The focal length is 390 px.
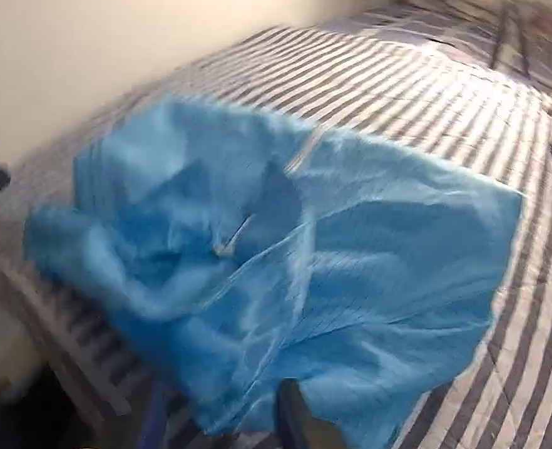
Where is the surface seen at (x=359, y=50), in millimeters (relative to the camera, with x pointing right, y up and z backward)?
(172, 342, -694)

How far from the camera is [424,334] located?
0.19 metres

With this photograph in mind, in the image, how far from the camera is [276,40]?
0.76 metres

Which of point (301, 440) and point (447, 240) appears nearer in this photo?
point (301, 440)

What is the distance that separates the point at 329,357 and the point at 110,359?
0.537 feet

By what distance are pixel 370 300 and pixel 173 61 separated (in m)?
0.60

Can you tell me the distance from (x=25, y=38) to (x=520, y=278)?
0.65 meters

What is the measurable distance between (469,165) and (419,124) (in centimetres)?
9.5

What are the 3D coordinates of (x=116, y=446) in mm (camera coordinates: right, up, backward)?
(-35, -50, -72)

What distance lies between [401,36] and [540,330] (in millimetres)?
760

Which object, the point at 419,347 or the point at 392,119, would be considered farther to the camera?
the point at 392,119

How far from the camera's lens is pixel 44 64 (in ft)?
1.54

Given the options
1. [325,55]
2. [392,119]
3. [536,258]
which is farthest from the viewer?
[325,55]

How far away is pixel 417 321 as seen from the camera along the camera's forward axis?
19.9 centimetres

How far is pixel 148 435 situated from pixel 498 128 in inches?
21.48

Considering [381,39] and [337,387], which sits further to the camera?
[381,39]

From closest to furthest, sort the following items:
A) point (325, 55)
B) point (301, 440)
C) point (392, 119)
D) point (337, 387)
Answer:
point (301, 440)
point (337, 387)
point (392, 119)
point (325, 55)

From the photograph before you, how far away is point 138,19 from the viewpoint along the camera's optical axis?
557mm

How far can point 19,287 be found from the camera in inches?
12.21

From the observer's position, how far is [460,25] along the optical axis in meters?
0.95

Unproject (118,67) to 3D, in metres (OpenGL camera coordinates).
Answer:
(-0.247, 0.269, -0.569)

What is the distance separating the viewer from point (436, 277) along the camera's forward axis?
210 mm

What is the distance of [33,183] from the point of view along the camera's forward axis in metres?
0.44
